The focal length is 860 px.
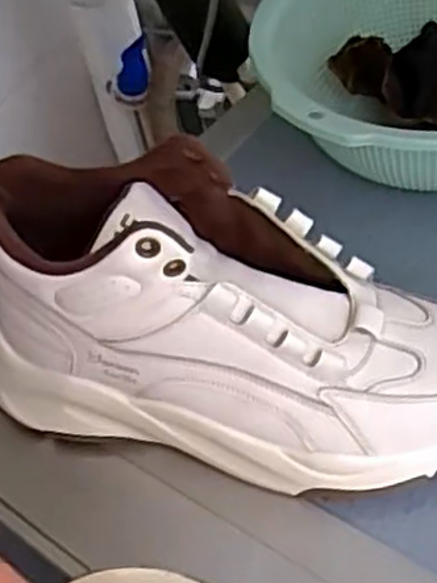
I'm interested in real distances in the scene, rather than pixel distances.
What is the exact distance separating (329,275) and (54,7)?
730 millimetres

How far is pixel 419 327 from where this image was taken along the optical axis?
0.388 meters

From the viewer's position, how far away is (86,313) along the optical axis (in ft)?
1.236

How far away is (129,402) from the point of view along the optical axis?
41.0 centimetres

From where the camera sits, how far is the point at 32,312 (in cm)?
39.7

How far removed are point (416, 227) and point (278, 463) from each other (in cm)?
19.4

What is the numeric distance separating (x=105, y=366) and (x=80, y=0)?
71.0 cm

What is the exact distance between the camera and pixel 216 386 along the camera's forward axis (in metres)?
0.383

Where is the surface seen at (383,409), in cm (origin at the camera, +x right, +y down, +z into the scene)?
(7.3, 5.2, 37.4)

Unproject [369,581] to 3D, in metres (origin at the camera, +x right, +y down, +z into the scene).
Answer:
(0.067, 0.127, 0.378)

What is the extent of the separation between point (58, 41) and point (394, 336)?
2.622 feet

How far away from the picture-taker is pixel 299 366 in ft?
1.218

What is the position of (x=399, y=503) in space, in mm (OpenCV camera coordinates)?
(85, 99, 398)

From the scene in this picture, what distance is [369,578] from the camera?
0.378 metres

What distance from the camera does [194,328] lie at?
0.372 metres

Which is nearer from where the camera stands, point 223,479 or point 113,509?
point 223,479

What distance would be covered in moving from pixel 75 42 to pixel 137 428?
749mm

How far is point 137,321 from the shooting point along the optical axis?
37.4cm

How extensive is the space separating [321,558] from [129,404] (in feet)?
0.371
